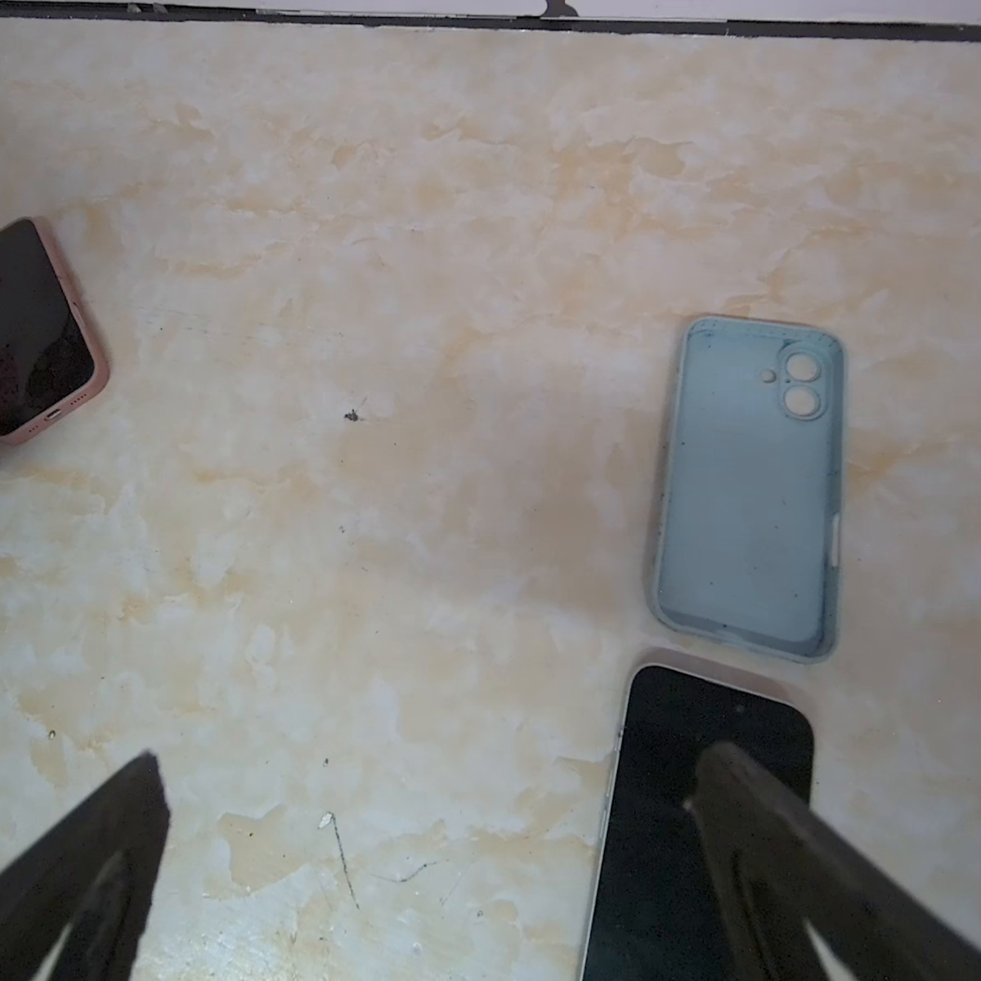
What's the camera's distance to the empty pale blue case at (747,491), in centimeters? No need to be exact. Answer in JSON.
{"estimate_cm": 26}
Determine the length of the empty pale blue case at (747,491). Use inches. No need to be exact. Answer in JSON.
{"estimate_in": 6}
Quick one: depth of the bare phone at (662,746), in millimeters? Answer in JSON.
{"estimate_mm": 224}
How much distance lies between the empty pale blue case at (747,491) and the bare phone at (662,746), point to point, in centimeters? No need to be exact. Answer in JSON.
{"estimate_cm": 12}
